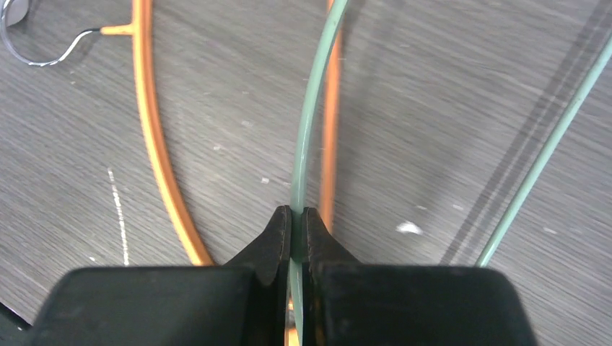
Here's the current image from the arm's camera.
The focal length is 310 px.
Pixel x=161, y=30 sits 18.2 cm from the camera.
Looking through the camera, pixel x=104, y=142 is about 19.3 cm away.
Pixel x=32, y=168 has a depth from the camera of 20.3 cm.
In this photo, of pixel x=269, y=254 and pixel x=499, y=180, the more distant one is pixel x=499, y=180.
